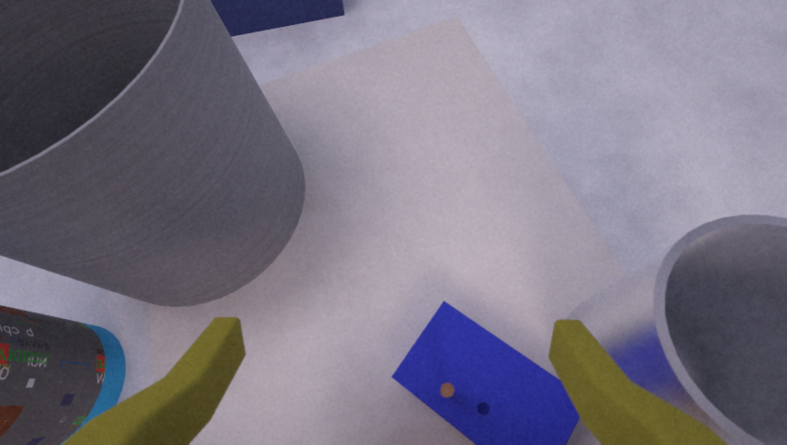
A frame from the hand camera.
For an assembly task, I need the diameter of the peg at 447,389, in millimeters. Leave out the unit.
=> 5
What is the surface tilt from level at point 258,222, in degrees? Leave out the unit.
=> 90
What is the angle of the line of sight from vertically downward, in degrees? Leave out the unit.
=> 25
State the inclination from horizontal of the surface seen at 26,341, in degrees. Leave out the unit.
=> 90
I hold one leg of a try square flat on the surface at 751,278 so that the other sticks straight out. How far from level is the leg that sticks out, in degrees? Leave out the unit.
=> 0
